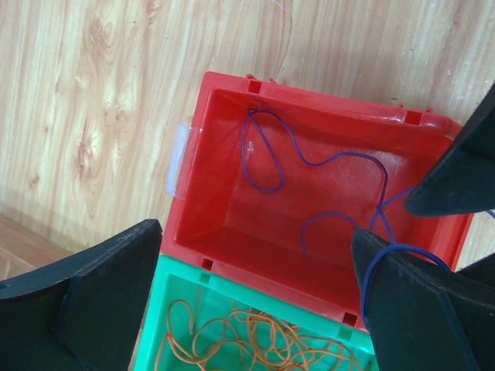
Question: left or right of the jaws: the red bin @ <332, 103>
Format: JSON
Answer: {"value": "right"}

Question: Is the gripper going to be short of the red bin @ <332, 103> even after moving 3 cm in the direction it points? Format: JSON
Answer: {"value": true}

